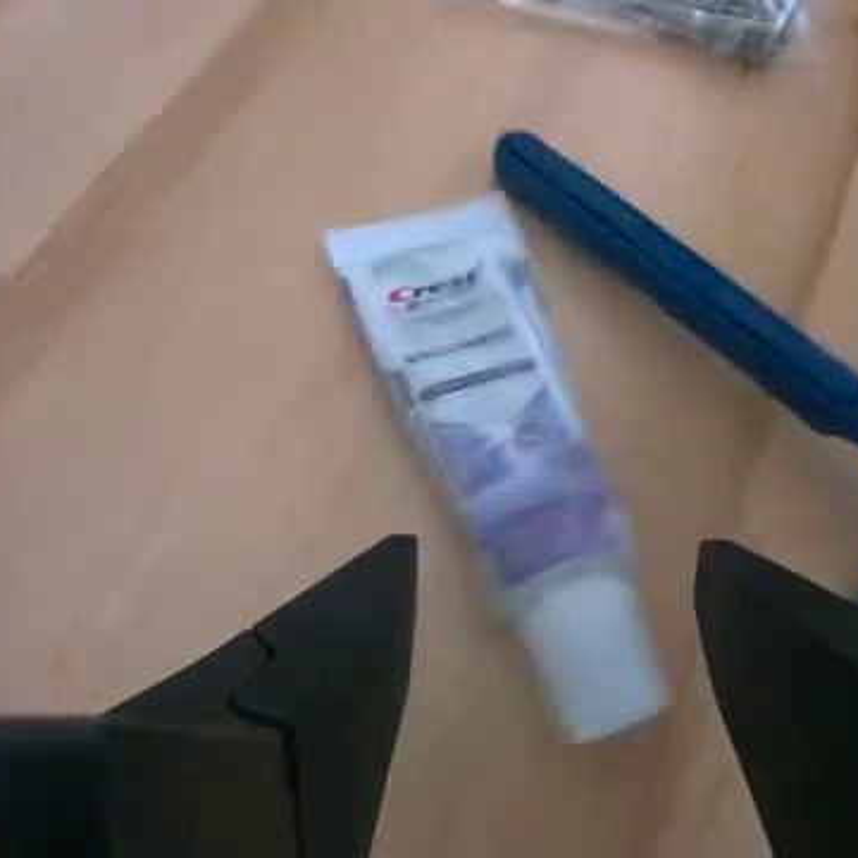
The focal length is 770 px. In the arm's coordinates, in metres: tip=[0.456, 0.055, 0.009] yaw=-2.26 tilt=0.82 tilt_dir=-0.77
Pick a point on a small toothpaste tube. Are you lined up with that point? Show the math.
Small toothpaste tube: pixel (434, 270)
Going straight down, the gripper lands at: (573, 564)
Gap right in the picture ≈ -0.022 m
Gap up in the picture ≈ 0.055 m
Picture right, in the arm's axes = (cos(yaw), sin(yaw)) = (cos(-2.26), sin(-2.26)) = (-0.636, -0.772)
Picture up, in the arm's axes = (-sin(yaw), cos(yaw)) = (0.772, -0.636)
Move = gap right × picture right + gap up × picture up = -0.022 × (-0.636, -0.772) + 0.055 × (0.772, -0.636) = (0.056, -0.018) m
New position = tip + move = (0.456, 0.055) + (0.056, -0.018) = (0.512, 0.037) m
Distance to move = √(0.056² + (-0.018)²) = 0.059 m
Lined up (within 0.02 m)? 0.059 ≥ 0.02, so no
